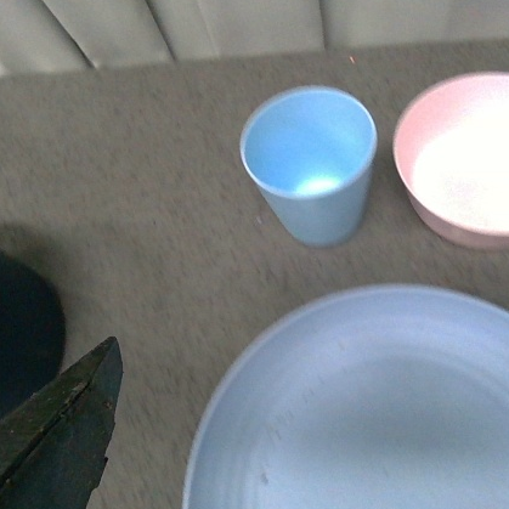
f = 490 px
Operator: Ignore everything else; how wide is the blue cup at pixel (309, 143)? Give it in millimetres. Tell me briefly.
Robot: About 75 mm across.
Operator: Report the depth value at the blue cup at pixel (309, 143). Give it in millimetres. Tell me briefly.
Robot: 313 mm from the camera.
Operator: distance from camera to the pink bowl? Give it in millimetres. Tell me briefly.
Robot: Roughly 332 mm from the viewpoint.
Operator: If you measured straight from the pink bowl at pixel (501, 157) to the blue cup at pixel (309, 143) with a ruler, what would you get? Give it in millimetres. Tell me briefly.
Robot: Estimated: 135 mm.
